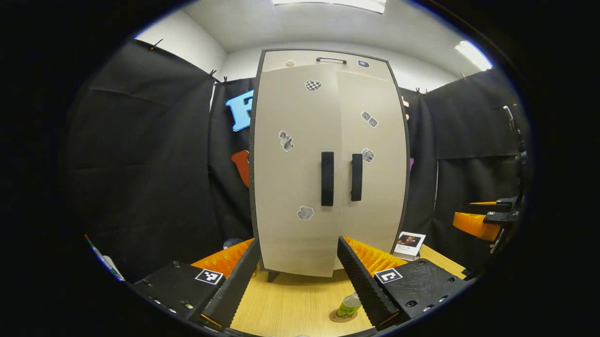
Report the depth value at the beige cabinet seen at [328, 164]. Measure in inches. 13.3 in
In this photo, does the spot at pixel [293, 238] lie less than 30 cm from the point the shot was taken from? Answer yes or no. no
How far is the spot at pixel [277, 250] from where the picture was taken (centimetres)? 38.4 cm
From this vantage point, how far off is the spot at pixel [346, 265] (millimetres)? 110 mm
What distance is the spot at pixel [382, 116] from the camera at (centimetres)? 39.9 cm
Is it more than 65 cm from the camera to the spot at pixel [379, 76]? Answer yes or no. no
